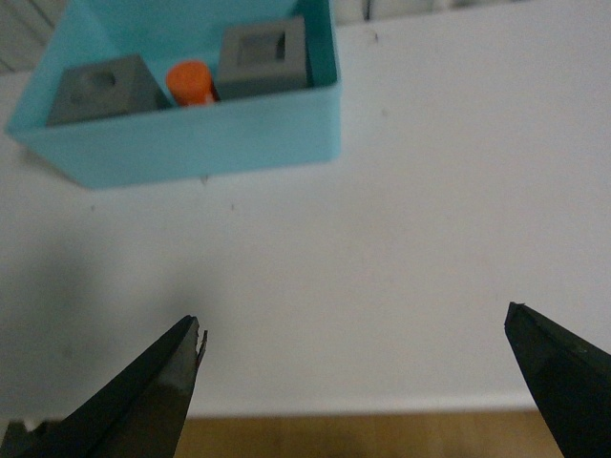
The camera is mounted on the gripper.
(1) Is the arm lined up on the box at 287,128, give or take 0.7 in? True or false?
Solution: false
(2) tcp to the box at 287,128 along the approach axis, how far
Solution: 27.6 cm
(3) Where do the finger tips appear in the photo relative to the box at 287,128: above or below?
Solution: below
